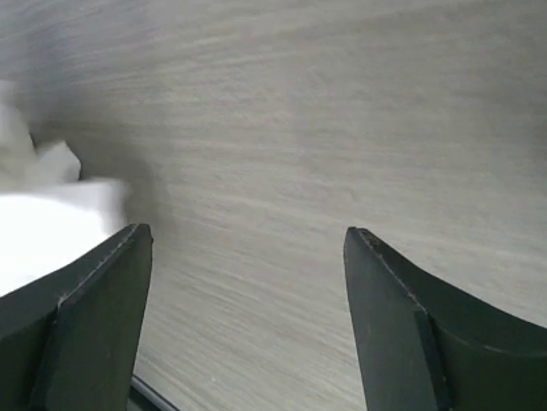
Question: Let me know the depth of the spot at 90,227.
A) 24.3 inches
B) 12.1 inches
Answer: B)

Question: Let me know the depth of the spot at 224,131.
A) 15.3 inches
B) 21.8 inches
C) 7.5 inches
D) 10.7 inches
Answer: D)

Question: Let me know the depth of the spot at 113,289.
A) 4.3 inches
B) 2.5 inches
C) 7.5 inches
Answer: A)

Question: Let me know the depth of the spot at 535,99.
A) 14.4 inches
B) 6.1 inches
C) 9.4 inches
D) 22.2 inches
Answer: B)

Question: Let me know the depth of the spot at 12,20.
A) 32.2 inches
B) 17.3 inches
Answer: B)

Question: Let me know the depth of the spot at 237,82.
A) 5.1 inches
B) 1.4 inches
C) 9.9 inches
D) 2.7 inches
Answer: C)

